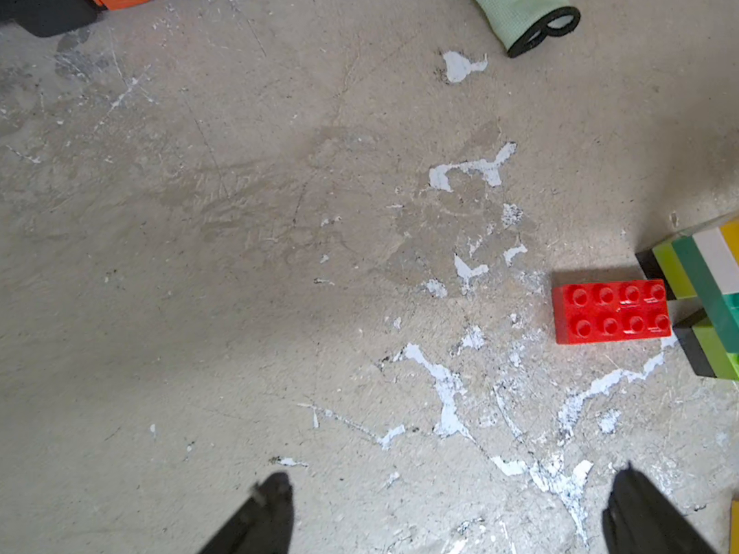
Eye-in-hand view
camera to the long red studded brick seen at [610, 309] distance pls
(in centimetres) A rough figure will do.

24 centimetres

Does the spot at [195, 158] fall at a range of less than 60 centimetres from the camera? (Y/N)

Y

camera to the headless brick giraffe seen at [729, 290] distance pls
(in centimetres) A rough figure will do.

19 centimetres

depth of the spot at [400, 548]
(in centimetres) A rough figure will do.

25 centimetres

What's the 3D distance the spot at [109, 225] to the headless brick giraffe seen at [729, 290]? (in centimetres) A rough figure will do.

32 centimetres

